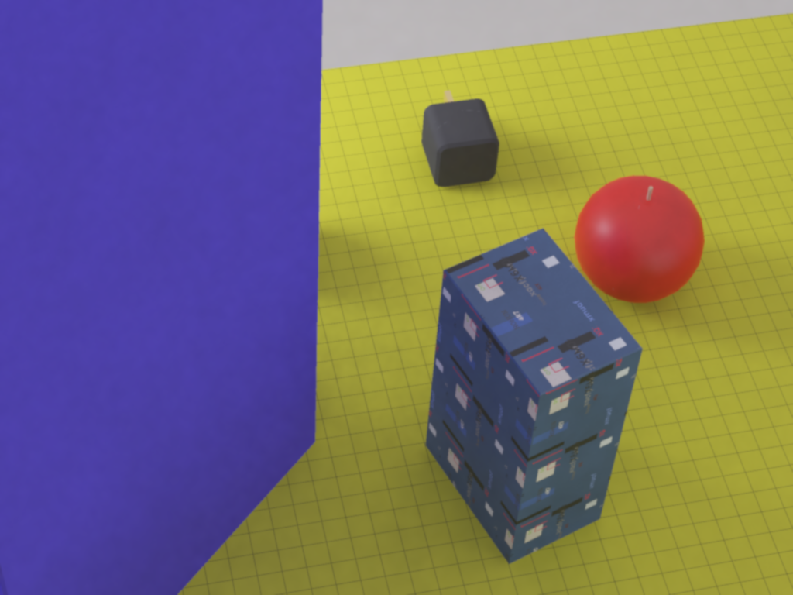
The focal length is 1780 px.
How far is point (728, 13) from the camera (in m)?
2.649
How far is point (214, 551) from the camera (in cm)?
100.4
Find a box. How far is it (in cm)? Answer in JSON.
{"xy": [528, 392], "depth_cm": 89.5}
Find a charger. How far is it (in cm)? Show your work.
Pixel: (459, 142)
Opposite edges: (454, 102), (466, 184)
Apparent size = sqrt((466 - 454)^2 + (184 - 102)^2) = 83 px
Physical size: about 5.5 cm
Depth = focal length * physical size / apparent size = 1780 * 5.5 / 83 = 118.0 cm
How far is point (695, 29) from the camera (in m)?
1.305
